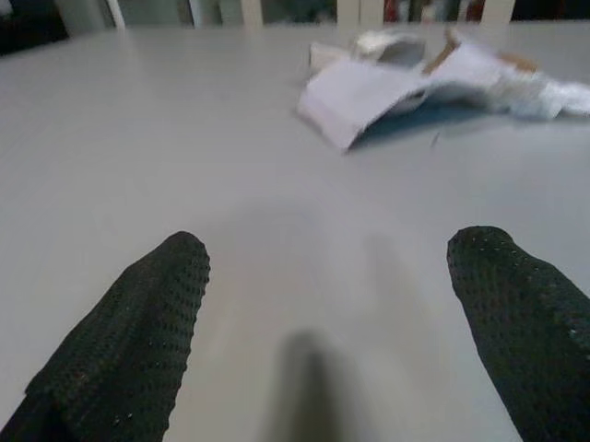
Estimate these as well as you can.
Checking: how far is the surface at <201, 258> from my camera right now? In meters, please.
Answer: The camera is 0.095 m from the surface at <201, 258>.
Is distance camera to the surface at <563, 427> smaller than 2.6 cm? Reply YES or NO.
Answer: NO
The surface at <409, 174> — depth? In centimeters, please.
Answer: Roughly 23.5 cm from the viewpoint.
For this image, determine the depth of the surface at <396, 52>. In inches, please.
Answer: 14.8 in from the camera.
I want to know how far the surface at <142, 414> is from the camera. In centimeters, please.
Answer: Looks like 6.5 cm.
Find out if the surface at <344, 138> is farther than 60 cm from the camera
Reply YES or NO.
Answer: NO
